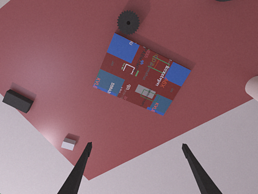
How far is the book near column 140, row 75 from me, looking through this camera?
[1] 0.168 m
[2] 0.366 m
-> [2]
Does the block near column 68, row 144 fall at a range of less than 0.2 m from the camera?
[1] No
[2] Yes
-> [1]
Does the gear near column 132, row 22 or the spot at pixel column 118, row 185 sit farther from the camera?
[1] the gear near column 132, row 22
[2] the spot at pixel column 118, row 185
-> [2]
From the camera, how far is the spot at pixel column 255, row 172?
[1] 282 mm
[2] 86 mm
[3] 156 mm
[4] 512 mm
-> [4]
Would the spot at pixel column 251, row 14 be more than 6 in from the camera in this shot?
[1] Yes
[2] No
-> [1]
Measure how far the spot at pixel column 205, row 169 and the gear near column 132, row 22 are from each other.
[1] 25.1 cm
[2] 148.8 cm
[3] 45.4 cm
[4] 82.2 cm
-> [3]
